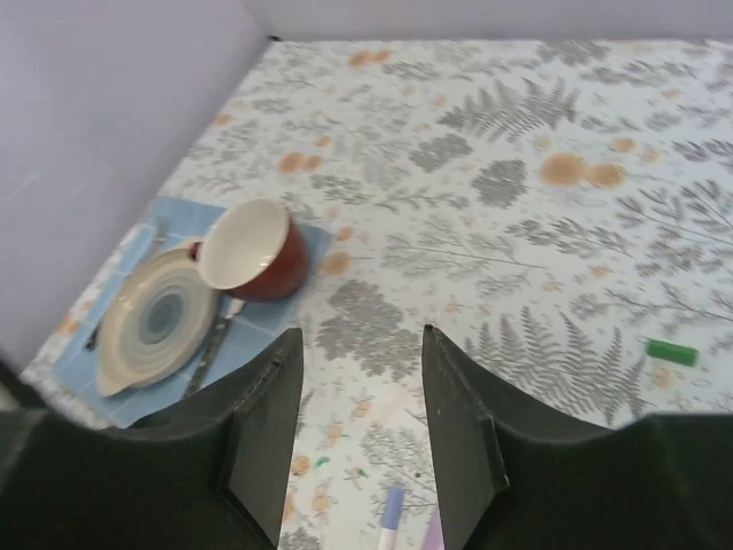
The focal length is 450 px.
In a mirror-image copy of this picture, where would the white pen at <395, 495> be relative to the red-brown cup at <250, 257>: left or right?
Left.
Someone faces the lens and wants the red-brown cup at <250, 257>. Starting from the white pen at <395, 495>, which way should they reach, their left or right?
Right.
